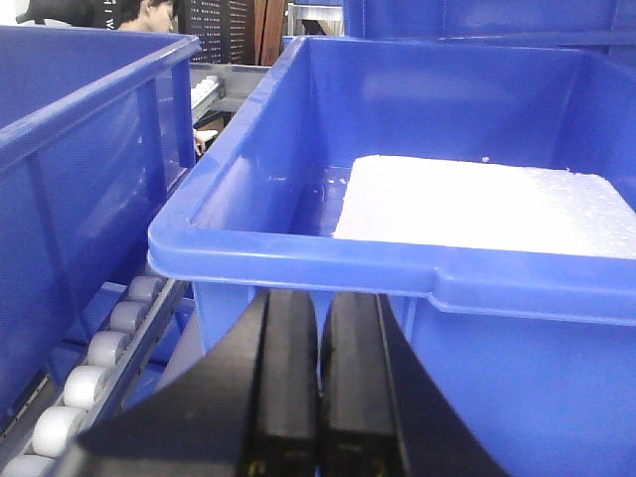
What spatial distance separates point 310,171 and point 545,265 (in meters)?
0.46

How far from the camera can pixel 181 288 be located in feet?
1.57

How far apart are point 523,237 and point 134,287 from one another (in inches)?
12.82

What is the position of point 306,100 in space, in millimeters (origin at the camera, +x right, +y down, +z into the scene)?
(1, -134, 570)

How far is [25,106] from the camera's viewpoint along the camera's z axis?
606 millimetres

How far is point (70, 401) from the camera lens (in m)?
0.34

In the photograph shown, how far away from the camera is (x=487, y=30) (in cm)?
58.5

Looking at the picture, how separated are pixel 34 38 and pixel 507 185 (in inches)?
21.36

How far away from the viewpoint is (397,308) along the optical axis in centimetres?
20.0

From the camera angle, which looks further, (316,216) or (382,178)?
(316,216)

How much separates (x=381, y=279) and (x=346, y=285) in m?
0.01

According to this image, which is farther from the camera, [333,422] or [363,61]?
[363,61]

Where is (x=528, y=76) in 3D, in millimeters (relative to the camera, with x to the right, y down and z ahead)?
(262, -166, 584)

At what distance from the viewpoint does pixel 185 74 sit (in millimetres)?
548

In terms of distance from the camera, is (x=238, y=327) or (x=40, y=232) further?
(x=40, y=232)

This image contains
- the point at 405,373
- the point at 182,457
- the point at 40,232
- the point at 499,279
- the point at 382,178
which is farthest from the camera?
the point at 382,178

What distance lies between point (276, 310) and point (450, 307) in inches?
3.47

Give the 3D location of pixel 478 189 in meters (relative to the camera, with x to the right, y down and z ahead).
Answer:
(0.156, -0.025, 0.445)

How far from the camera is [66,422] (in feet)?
1.04

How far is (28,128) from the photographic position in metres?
0.30

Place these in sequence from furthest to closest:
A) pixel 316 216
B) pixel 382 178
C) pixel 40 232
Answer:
pixel 316 216 > pixel 382 178 > pixel 40 232

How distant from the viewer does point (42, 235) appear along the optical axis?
1.088 ft

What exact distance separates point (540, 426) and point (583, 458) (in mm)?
35
